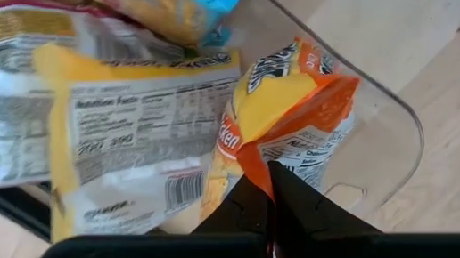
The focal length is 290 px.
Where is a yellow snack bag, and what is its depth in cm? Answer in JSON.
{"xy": [137, 109], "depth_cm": 15.0}
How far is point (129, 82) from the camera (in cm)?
14.2
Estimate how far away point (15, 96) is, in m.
0.13
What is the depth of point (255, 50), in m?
0.23
